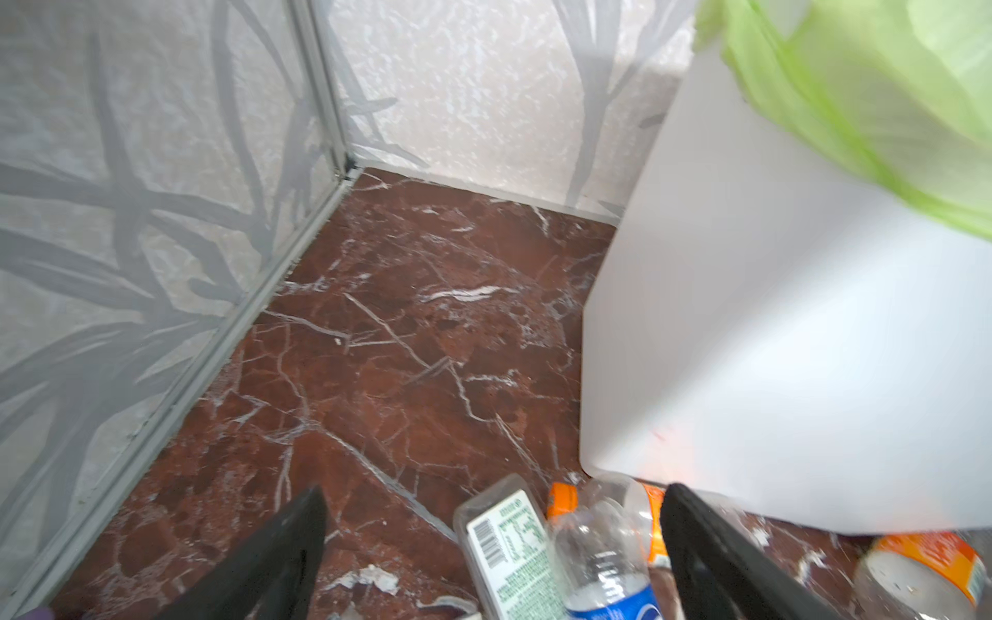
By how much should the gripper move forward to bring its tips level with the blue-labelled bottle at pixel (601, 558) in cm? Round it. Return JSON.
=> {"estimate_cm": 7}
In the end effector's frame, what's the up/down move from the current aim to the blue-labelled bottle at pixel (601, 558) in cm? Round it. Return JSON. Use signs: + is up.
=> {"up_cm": -14}
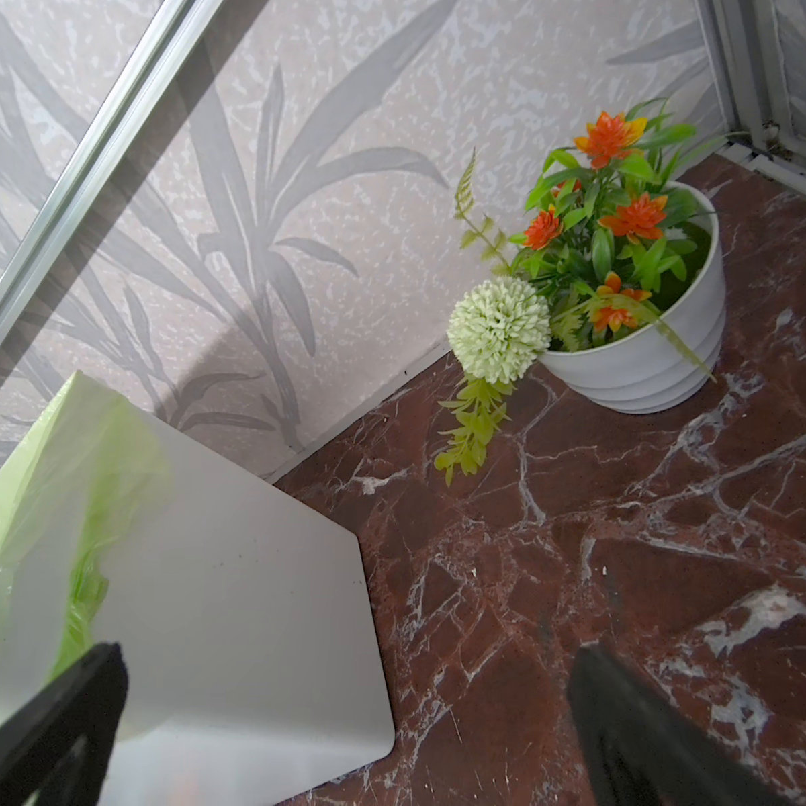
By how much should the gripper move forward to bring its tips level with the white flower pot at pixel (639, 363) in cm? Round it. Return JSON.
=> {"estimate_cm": 20}
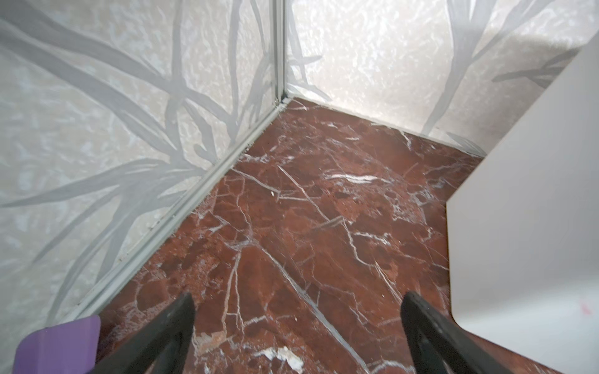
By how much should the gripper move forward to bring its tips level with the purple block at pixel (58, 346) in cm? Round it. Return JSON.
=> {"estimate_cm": 6}
